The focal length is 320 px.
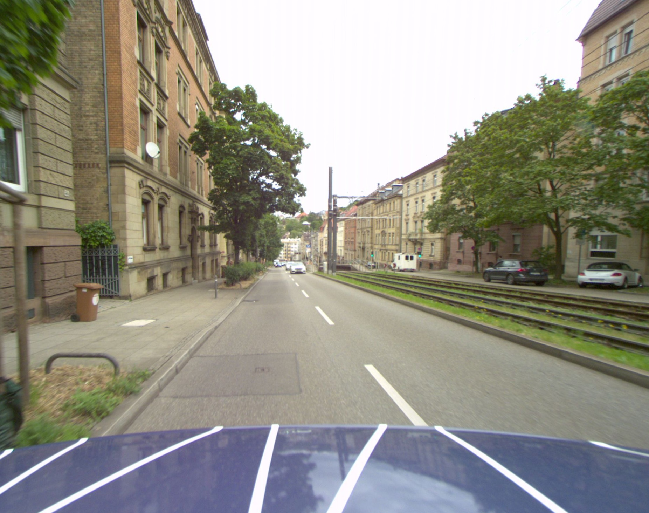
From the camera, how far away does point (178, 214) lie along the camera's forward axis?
15.8m

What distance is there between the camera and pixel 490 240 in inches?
1244

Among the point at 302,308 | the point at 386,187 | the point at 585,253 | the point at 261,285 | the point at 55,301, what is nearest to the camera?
the point at 55,301

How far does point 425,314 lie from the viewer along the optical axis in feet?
31.1

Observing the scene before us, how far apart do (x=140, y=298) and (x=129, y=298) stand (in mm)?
898

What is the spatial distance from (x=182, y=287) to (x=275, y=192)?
7149 mm

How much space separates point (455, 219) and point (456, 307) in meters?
22.7

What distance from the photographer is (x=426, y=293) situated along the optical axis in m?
16.0

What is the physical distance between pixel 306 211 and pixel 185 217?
22.6 ft

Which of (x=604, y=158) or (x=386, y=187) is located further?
(x=386, y=187)

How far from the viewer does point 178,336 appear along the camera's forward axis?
20.7 feet

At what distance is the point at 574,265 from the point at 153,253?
3104 cm

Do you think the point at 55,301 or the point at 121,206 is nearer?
the point at 55,301

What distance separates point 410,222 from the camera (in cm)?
6063

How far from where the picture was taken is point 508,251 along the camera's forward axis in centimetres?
3594

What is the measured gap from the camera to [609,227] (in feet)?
73.8

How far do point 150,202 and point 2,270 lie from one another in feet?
26.2

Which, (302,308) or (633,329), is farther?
(302,308)

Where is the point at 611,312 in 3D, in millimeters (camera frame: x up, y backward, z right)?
(-1654, -10772, 8235)

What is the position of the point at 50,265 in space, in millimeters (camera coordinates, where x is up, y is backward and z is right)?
(-194, -6377, -6259)

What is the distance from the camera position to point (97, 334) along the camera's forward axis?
616 centimetres

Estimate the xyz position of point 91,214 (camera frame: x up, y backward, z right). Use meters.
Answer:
(1.47, -9.94, -8.06)

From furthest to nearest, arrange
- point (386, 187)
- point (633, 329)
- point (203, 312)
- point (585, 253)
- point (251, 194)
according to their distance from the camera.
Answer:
point (386, 187), point (585, 253), point (251, 194), point (203, 312), point (633, 329)
